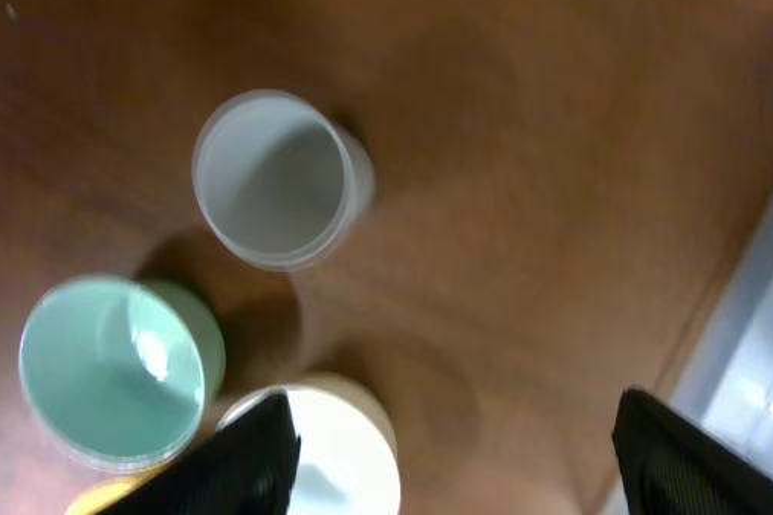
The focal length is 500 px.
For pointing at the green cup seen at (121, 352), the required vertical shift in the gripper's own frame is down.
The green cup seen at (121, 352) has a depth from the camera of 35 cm.
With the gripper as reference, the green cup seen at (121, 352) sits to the left.
